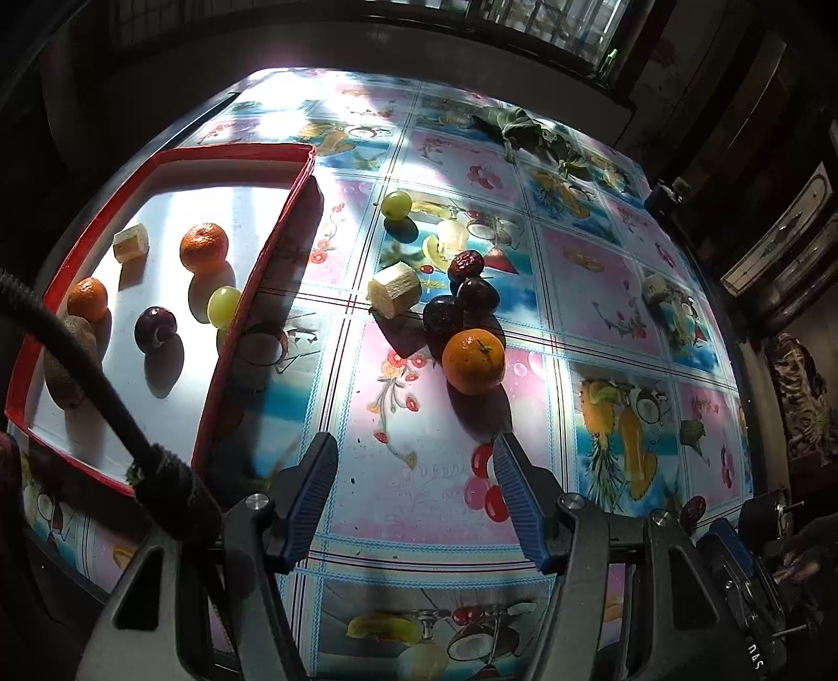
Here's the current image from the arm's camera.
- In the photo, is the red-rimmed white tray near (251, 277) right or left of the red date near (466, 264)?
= left
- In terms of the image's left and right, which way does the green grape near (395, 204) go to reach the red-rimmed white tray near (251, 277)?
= left
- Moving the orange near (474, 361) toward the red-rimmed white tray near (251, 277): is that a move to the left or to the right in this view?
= left
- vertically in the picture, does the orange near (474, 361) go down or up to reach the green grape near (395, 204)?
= up
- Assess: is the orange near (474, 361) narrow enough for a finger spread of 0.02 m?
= Nope.
